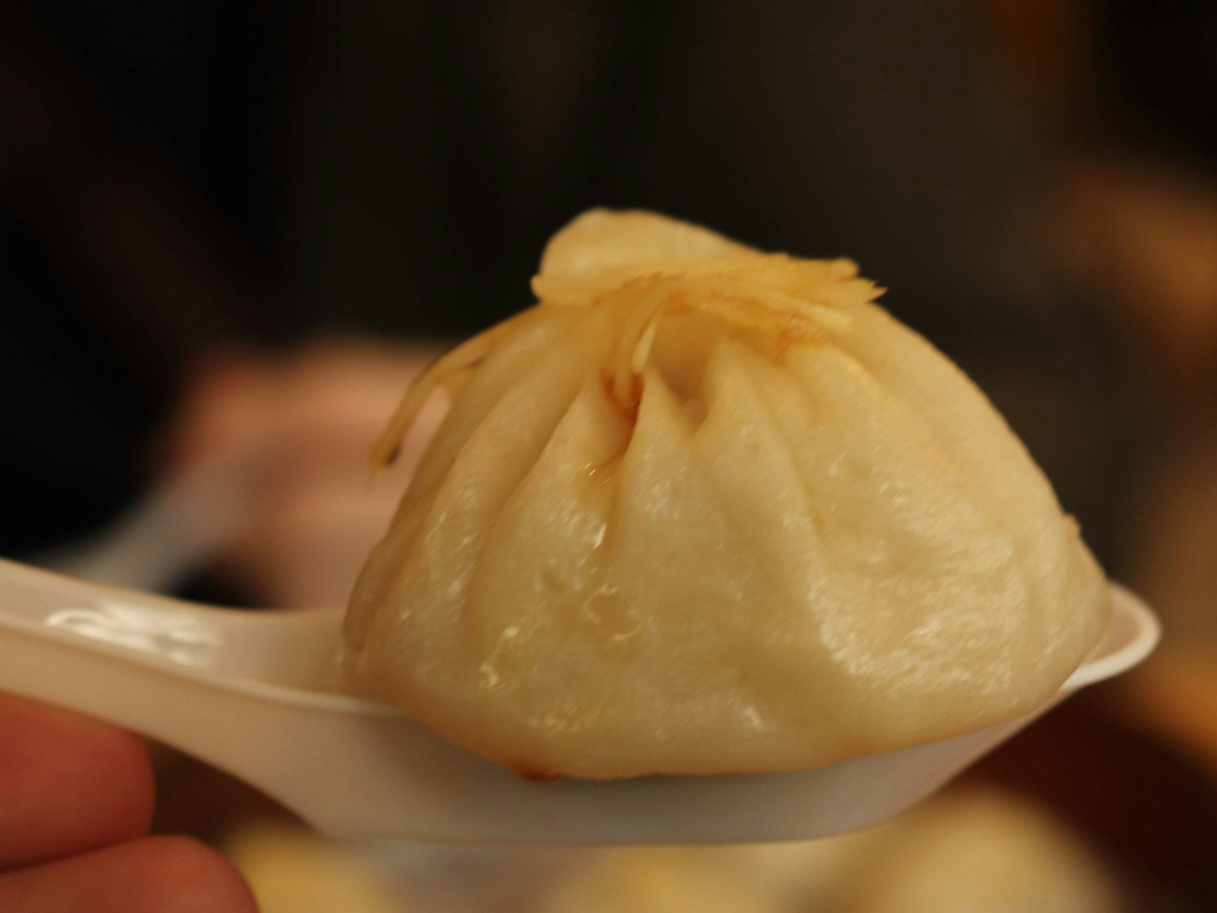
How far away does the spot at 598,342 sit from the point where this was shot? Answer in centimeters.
14.9 cm
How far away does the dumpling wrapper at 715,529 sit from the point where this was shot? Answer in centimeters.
13.6 cm
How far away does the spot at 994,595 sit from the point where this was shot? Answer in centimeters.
13.8 cm
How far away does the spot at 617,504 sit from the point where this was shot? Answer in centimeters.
13.7 cm
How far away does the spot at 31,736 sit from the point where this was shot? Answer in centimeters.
14.2 cm
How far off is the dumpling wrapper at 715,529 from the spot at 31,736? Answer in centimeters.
5.4 cm
